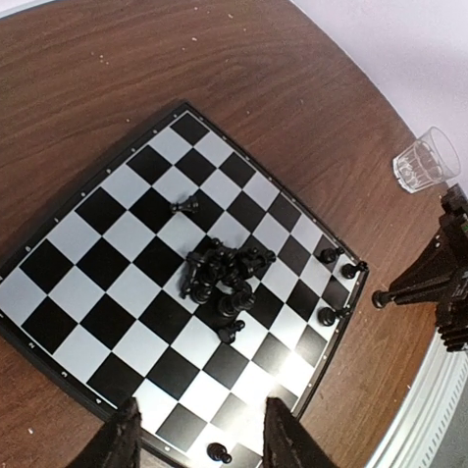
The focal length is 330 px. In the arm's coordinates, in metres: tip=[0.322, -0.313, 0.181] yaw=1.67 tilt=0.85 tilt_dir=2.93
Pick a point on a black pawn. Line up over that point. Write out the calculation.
Black pawn: pixel (216, 450)
Going straight down, the gripper lands at: (134, 384)
Offset right in the picture ≈ 0.066 m
Offset up in the picture ≈ -0.057 m
Picture right, in the arm's axes = (cos(yaw), sin(yaw)) = (cos(1.67), sin(1.67)) = (-0.099, 0.995)
Picture up, in the arm's axes = (-sin(yaw), cos(yaw)) = (-0.995, -0.099)
Move = offset right × picture right + offset up × picture up = 0.066 × (-0.099, 0.995) + (-0.057) × (-0.995, -0.099) = (0.050, 0.071) m
Goal = tip + move = (0.322, -0.313) + (0.050, 0.071) = (0.372, -0.242) m
Length of the move = √(0.050² + 0.071²) = 0.087 m
Lined up before the move (within 0.02 m)? 0.087 ≥ 0.02, so no
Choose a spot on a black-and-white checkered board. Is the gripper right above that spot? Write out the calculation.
Black-and-white checkered board: pixel (87, 298)
Going straight down, the gripper lands at: (134, 384)
Offset right in the picture ≈ -0.039 m
Offset up in the picture ≈ 0.061 m
Picture right, in the arm's axes = (cos(yaw), sin(yaw)) = (cos(1.67), sin(1.67)) = (-0.099, 0.995)
Picture up, in the arm's axes = (-sin(yaw), cos(yaw)) = (-0.995, -0.099)
Move = offset right × picture right + offset up × picture up = -0.039 × (-0.099, 0.995) + 0.061 × (-0.995, -0.099) = (-0.057, -0.045) m
Goal = tip + move = (0.322, -0.313) + (-0.057, -0.045) = (0.265, -0.358) m
Length of the move = √((-0.057)² + (-0.045)²) = 0.073 m
Lined up (within 0.02 m)? 0.073 ≥ 0.02, so no
